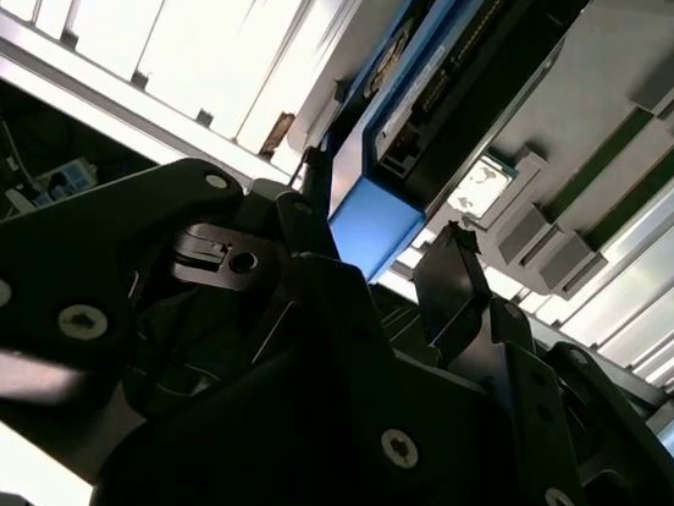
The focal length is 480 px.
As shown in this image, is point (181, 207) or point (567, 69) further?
point (567, 69)

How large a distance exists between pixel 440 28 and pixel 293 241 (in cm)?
8.0

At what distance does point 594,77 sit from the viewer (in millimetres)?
252

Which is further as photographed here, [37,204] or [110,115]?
[37,204]

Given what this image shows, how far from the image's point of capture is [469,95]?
0.384 feet

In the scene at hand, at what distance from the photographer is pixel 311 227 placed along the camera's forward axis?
0.348ft

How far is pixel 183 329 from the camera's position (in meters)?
1.356

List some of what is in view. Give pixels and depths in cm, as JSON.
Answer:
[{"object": "disk", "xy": [377, 218], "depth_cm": 13.1}]

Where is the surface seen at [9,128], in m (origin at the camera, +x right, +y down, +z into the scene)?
(-0.760, -0.288, 1.125)

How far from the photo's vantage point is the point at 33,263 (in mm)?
68

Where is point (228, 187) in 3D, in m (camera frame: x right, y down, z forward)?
(-0.023, -0.014, 0.105)

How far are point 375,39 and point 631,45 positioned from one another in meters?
0.134

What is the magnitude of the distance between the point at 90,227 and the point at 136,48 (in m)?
0.222

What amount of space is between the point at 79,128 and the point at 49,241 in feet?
4.018

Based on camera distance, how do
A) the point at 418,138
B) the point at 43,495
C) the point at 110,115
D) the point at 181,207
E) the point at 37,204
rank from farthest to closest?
the point at 37,204, the point at 110,115, the point at 418,138, the point at 181,207, the point at 43,495

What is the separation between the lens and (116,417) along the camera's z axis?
65 millimetres

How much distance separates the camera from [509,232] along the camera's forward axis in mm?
297

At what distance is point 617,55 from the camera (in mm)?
246
